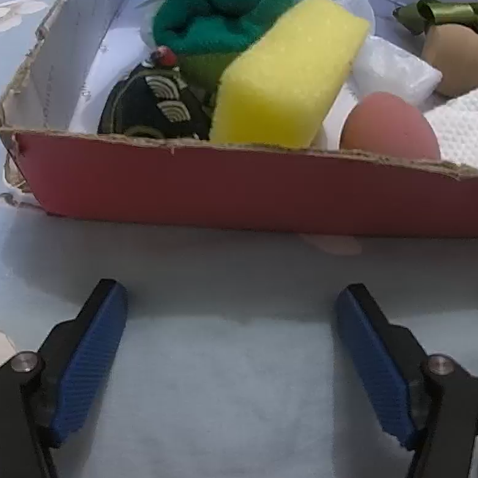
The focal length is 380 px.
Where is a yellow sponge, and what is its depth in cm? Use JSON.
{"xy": [277, 93], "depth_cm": 8.7}
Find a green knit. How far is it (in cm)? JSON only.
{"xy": [223, 13], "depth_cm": 11.6}
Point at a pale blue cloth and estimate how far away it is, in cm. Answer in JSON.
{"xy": [233, 439], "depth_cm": 8.9}
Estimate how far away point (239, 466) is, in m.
0.084
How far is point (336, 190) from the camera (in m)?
0.103
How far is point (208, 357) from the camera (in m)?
0.104
